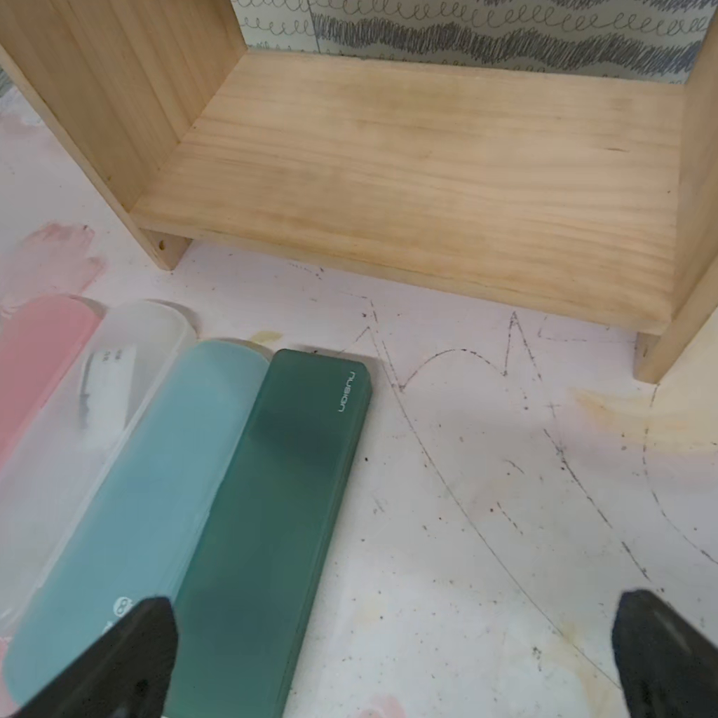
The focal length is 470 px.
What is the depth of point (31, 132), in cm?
53.9
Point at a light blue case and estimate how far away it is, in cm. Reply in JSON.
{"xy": [123, 561], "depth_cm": 27.7}
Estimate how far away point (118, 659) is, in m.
0.08
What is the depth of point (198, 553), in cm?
26.6
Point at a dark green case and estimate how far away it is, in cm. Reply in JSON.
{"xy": [249, 588], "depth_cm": 25.4}
